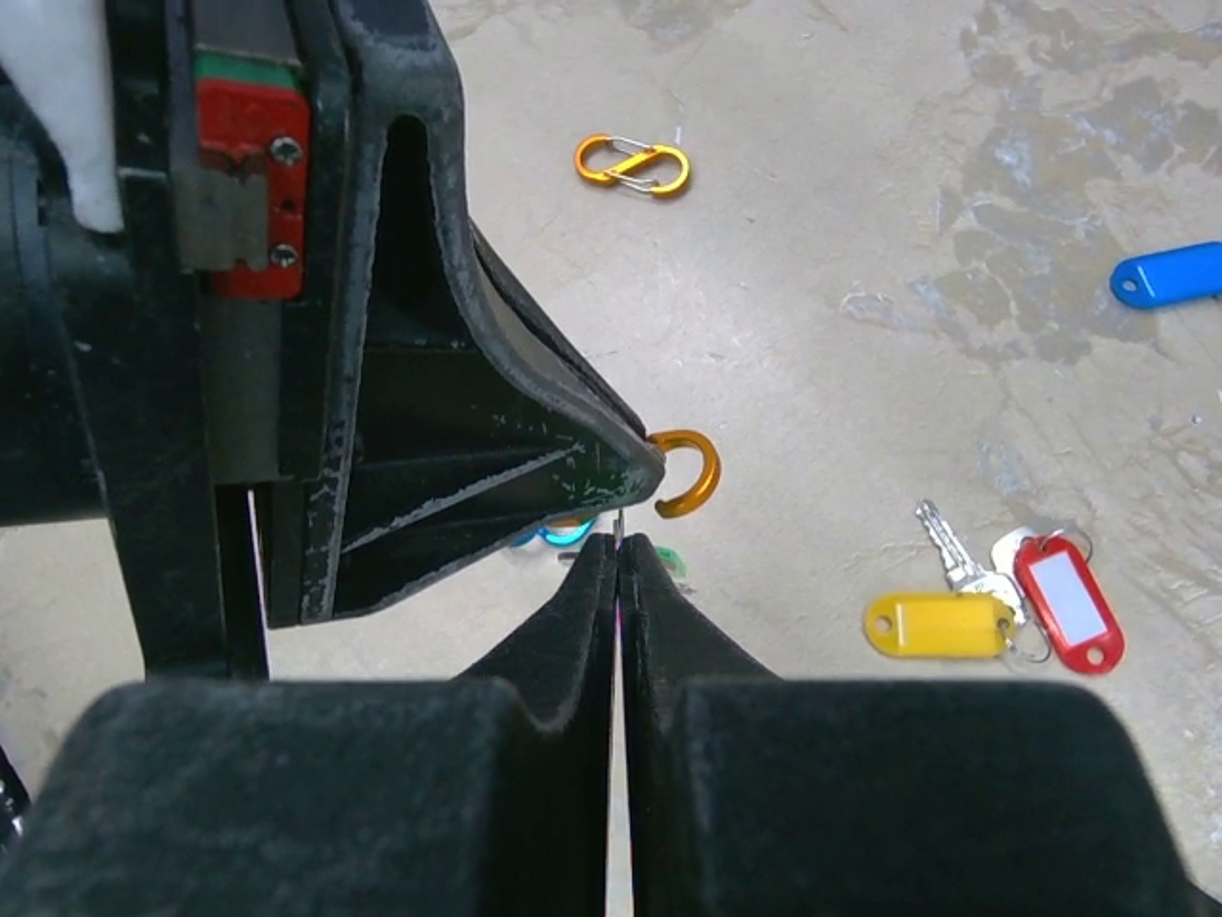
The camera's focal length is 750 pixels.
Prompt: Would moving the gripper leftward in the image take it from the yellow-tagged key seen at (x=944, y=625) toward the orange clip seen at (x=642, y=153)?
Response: yes

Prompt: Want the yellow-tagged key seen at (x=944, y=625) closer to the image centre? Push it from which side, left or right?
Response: right

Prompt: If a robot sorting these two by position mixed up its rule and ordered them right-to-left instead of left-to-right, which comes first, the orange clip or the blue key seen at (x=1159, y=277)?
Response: the blue key

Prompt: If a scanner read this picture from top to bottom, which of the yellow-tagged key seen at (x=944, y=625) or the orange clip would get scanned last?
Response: the yellow-tagged key

